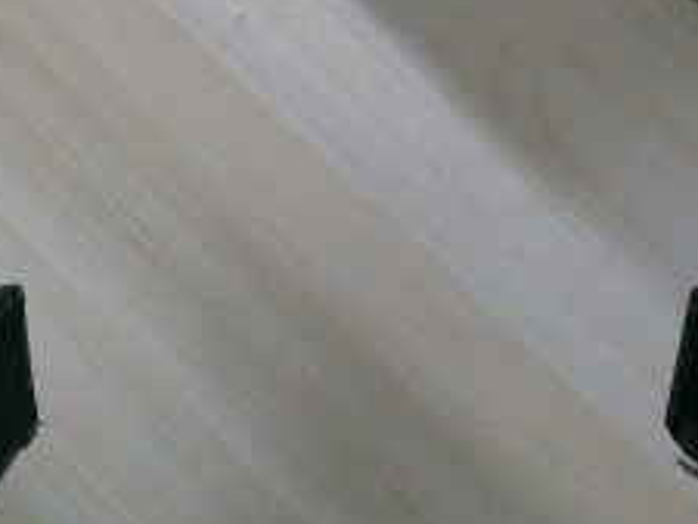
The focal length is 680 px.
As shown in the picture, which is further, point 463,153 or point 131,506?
point 463,153

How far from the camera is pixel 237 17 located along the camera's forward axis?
0.688ft

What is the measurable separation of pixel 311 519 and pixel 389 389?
0.042 metres

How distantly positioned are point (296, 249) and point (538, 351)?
76 millimetres

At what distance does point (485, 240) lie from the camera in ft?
0.669

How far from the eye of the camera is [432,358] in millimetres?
197

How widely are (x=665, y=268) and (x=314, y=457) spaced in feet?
0.382

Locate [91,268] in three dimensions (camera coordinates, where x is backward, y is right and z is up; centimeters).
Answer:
(-19.3, -7.6, -0.2)

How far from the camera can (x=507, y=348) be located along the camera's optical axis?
19.9 centimetres

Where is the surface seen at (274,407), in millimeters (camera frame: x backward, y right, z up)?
(-191, -22, -41)

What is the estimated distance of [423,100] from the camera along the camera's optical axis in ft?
0.688

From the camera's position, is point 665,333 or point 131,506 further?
point 665,333

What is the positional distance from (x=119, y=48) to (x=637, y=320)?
0.176 m

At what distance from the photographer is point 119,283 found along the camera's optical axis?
193 mm

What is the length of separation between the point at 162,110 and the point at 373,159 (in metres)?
0.066

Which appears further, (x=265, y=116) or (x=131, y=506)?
(x=265, y=116)

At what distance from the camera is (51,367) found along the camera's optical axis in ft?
0.613

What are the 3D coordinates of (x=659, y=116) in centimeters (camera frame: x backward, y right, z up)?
(-21.5, 9.4, 4.4)

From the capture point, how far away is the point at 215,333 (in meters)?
0.193

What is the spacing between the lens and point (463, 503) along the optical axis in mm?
191

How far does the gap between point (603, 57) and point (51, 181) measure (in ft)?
0.570
